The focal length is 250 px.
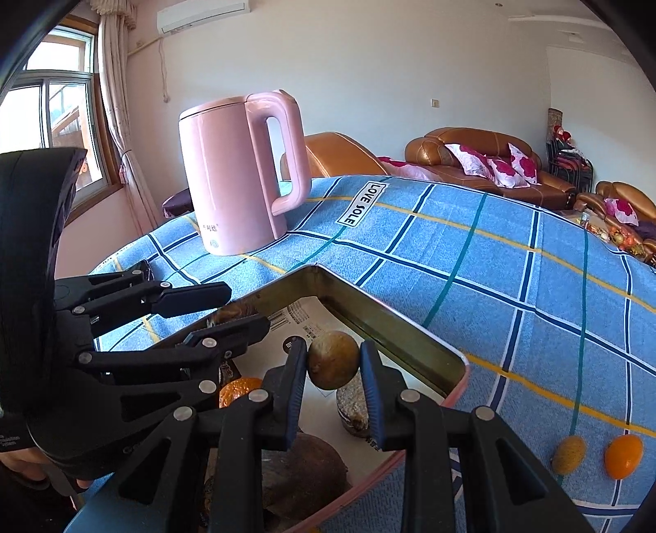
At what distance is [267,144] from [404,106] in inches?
93.31

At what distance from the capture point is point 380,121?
1.974 m

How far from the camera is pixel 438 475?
0.042m

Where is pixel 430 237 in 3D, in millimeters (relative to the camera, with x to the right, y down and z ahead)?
(115, -52, 273)

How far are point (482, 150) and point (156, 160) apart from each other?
310.8 cm

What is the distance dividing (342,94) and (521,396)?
7.826 ft

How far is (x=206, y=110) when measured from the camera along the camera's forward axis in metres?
0.223

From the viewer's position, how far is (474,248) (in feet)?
0.798

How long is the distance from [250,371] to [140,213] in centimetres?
204.1

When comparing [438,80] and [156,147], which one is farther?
[438,80]

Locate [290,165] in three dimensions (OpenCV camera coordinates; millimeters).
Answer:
(-50, -143, 284)

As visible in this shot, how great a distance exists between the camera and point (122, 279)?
12.0 centimetres

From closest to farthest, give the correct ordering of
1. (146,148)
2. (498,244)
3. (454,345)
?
(454,345), (498,244), (146,148)

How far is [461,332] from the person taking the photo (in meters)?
0.184

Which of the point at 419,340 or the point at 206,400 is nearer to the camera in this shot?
the point at 206,400

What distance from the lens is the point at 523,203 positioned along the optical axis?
0.251 m

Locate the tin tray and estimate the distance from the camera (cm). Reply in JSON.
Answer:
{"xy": [410, 336], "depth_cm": 14.9}

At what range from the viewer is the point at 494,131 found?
7.163ft
